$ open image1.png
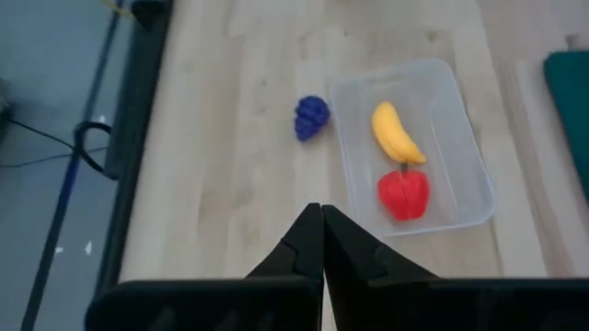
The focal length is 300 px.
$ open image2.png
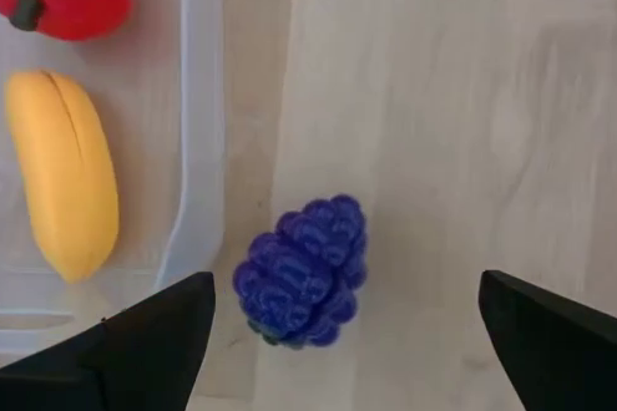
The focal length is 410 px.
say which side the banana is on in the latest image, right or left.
left

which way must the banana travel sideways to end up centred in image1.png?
left

